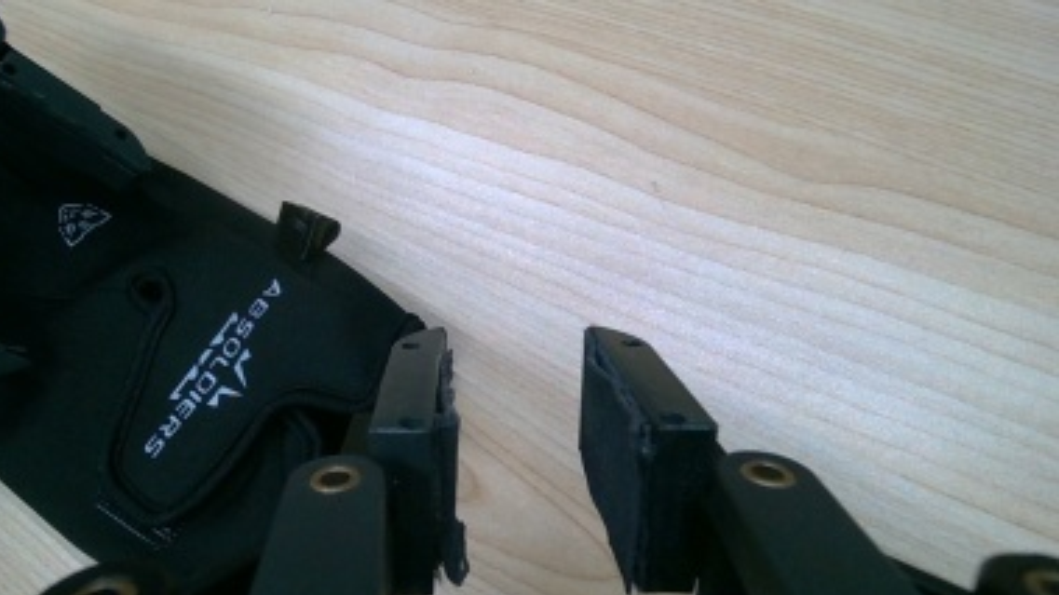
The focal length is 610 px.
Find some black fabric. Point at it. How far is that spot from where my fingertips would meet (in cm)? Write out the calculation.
Where the fingertips would meet: at (513, 381), depth ≈ 11.2 cm
Black fabric: at (205, 342), depth ≈ 15.8 cm
Ahead = object depth − fingertip depth = 15.8 − 11.2 = 4.6 cm
Right of the fingertips ≈ -7.7 cm
Down from the fingertips ≈ -0.7 cm
Distance = √(ahead² + right² + down²) = √(4.6² + (-7.7)² + (-0.7)²) = 9.0 cm
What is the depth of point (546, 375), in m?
0.164
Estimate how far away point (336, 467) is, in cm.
7.3
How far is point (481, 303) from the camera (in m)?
0.175
